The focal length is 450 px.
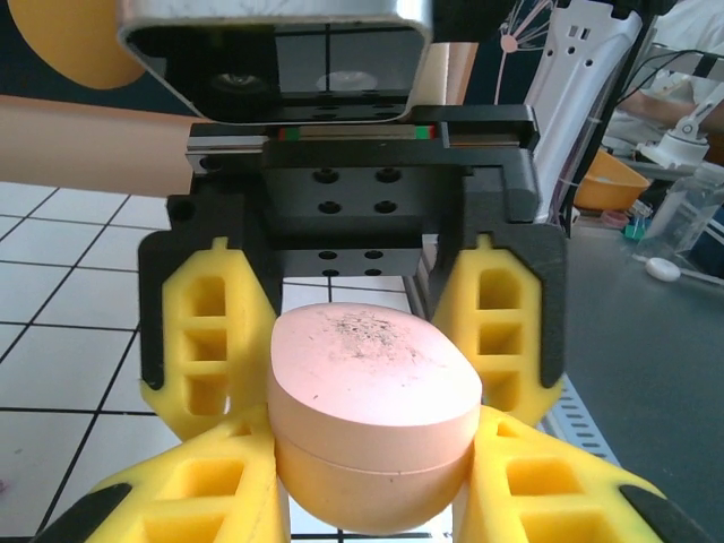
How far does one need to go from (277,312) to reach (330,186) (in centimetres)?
5.2

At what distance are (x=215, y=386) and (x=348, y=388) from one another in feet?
0.181

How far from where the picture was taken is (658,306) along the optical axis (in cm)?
64.7

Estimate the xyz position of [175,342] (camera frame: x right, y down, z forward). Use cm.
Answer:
(-4.4, 1.6, 10.7)

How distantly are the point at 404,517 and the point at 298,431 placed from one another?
0.075 ft

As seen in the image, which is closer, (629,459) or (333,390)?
(333,390)

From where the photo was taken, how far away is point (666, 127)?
130.2cm

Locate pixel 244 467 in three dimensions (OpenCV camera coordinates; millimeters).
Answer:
(-18, 30, 69)

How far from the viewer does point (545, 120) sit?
0.392 m

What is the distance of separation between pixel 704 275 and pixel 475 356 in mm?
833

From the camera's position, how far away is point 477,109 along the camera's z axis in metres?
0.122

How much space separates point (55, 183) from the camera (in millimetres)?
714

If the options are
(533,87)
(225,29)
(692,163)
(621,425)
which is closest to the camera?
(225,29)

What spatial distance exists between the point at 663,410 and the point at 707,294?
0.335 meters

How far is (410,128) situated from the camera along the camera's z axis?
0.119 meters

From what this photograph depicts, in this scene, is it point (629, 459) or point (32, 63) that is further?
point (32, 63)

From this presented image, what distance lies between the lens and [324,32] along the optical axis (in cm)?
6.6

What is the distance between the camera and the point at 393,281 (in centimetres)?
59.3

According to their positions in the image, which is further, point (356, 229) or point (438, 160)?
point (356, 229)

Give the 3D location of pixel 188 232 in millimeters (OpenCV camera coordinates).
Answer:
(-43, -10, 111)

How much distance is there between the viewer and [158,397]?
0.106 meters

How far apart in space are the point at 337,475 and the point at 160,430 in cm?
35.0

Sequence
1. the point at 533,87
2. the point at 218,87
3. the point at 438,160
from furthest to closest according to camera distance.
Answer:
the point at 533,87 → the point at 438,160 → the point at 218,87
